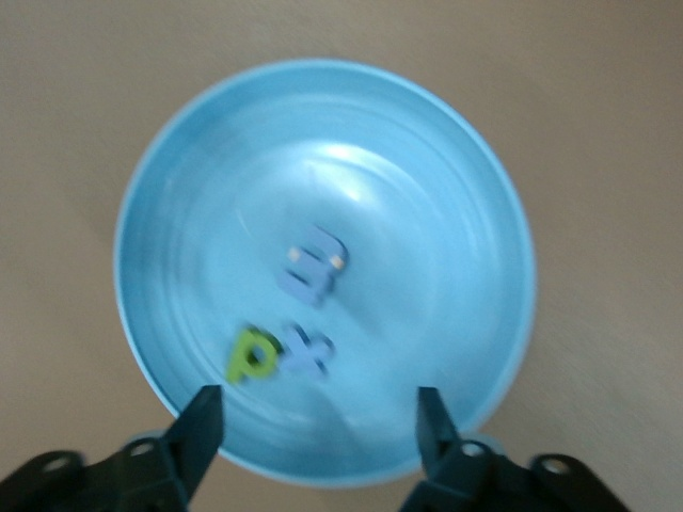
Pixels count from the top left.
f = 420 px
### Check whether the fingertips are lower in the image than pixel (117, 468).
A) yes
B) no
B

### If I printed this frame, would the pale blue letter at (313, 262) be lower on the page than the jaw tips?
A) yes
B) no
B

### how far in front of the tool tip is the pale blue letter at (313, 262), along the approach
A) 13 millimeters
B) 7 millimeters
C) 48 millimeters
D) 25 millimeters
C

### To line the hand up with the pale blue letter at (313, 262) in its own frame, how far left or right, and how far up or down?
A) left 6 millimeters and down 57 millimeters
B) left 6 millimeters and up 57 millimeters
B

